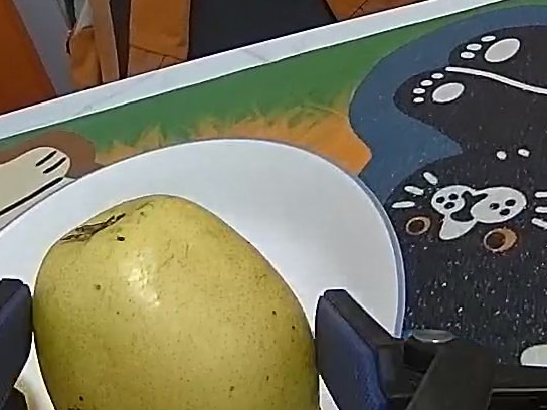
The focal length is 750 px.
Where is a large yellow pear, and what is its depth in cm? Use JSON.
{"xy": [174, 345], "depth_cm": 11.9}
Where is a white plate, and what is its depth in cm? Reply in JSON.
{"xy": [314, 223], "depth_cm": 27.0}
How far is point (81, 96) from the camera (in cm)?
50.8
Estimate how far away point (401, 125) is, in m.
0.337
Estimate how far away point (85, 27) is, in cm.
76.6
